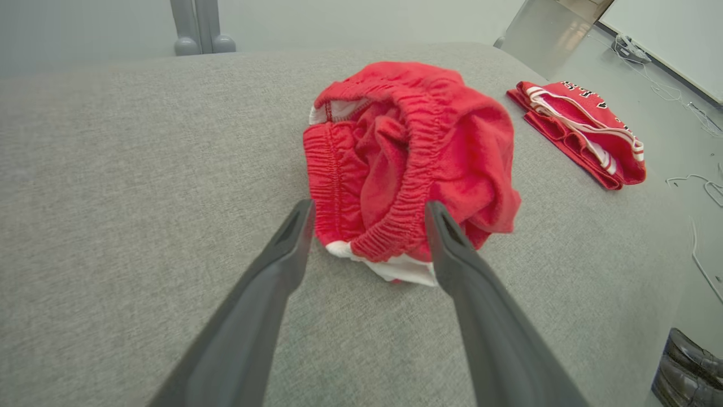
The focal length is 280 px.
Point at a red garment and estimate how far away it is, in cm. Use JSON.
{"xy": [568, 115], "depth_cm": 36.2}
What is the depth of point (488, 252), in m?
0.21
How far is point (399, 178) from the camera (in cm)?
12.4
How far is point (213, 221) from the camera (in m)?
0.17
